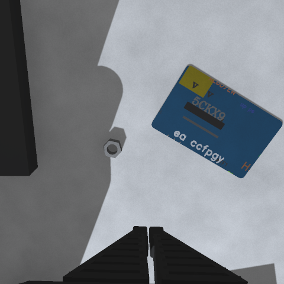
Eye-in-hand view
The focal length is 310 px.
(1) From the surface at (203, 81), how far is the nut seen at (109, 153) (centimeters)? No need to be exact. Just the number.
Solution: 9
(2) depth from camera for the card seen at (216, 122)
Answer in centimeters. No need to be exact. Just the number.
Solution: 24
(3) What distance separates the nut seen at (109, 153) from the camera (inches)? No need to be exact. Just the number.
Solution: 10
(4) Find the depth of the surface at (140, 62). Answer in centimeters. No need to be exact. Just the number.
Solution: 23
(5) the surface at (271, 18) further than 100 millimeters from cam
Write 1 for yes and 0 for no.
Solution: 1
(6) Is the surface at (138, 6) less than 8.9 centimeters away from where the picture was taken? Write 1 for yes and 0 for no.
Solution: 0
